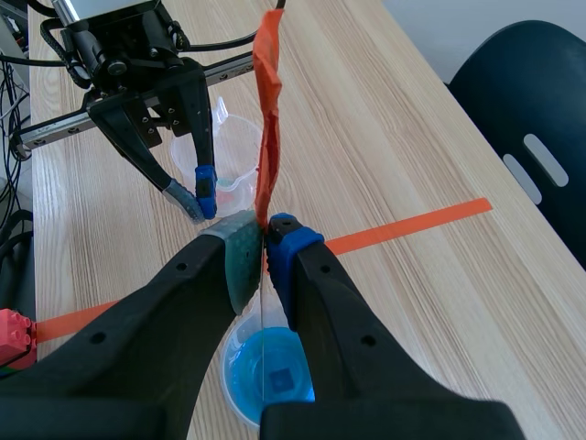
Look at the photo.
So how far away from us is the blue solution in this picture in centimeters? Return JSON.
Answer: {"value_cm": 33.0}
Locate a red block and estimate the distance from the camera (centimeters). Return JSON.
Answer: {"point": [12, 335], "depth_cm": 30.3}
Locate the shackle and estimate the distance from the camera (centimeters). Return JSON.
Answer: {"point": null, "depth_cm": null}
